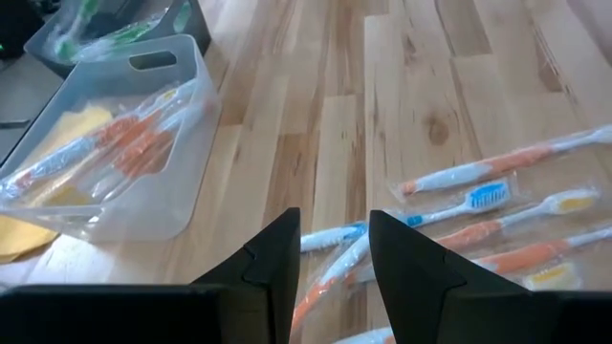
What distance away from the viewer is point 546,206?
0.221 m

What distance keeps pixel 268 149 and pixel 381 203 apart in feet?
0.411

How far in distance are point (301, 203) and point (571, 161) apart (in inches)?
8.45

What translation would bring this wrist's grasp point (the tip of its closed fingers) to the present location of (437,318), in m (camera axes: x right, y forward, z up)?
(0.016, -0.048, -0.010)

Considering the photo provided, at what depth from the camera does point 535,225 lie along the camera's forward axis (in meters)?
0.217

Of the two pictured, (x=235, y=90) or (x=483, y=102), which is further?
(x=235, y=90)

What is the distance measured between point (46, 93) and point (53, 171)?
8.740 feet

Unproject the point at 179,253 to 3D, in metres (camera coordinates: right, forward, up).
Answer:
(-0.111, 0.265, -0.068)

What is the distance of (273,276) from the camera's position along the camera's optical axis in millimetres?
63

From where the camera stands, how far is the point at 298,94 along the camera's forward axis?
348 mm

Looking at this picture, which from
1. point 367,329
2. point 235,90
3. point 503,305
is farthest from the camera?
point 235,90

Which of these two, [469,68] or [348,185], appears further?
[469,68]

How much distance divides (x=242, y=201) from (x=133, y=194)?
91 millimetres

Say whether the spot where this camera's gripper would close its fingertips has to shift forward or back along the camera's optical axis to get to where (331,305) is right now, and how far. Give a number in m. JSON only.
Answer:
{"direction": "forward", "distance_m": 0.107}

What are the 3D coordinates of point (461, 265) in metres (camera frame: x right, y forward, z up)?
(0.034, 0.067, -0.020)

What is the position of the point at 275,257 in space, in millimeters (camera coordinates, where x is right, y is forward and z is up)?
(-7, 71, -19)

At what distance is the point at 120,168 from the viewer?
300 mm

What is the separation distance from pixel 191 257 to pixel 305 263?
0.099m

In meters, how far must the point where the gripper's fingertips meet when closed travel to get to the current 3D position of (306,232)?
0.145

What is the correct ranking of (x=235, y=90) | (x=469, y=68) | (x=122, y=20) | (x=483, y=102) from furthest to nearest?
1. (x=122, y=20)
2. (x=235, y=90)
3. (x=469, y=68)
4. (x=483, y=102)

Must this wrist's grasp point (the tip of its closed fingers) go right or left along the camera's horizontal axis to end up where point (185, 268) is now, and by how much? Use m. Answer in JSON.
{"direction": "left", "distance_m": 0.112}

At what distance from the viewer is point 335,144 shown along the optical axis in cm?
29.7

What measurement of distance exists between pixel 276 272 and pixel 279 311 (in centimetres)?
1.1

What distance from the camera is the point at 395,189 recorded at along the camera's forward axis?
10.10 inches

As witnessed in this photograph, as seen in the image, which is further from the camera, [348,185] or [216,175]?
[216,175]

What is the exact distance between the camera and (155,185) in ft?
0.771

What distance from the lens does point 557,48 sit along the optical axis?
0.306 meters
